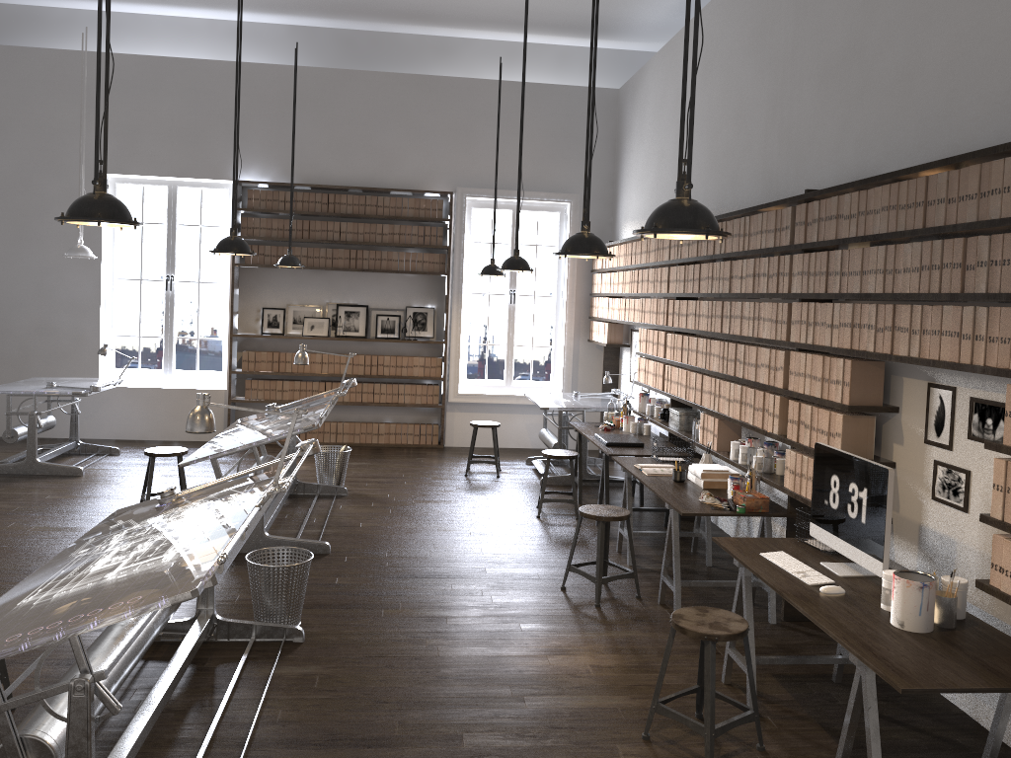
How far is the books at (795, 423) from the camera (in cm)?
492.1
